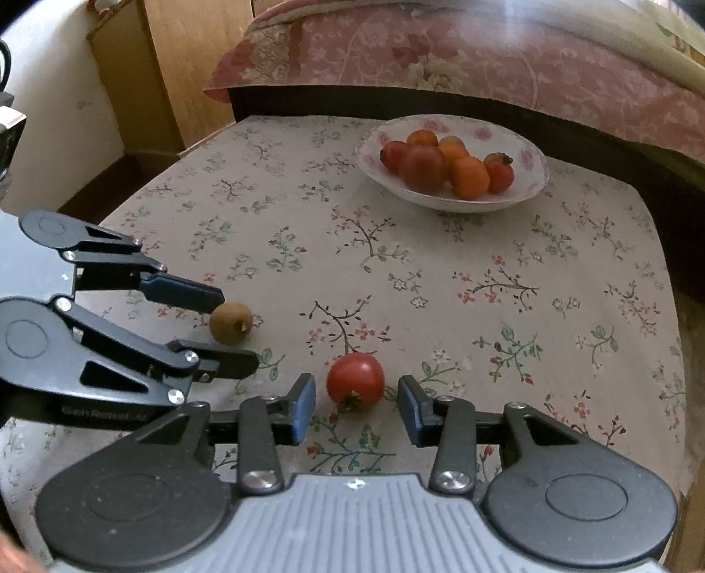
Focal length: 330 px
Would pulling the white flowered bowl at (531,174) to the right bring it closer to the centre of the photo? no
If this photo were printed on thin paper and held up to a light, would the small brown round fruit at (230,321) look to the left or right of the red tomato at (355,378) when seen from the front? left
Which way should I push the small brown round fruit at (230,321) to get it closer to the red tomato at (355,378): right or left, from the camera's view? right
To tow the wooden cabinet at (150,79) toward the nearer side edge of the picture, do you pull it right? no
